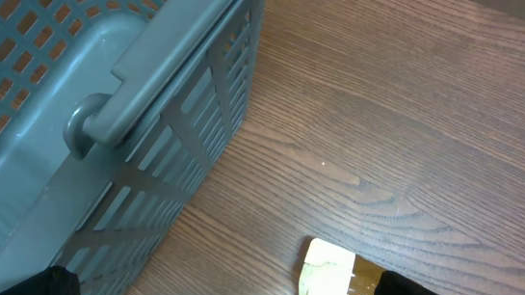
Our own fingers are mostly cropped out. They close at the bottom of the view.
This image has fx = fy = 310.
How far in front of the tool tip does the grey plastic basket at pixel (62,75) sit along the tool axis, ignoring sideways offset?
33 cm.
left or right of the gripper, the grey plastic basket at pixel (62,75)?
Left.
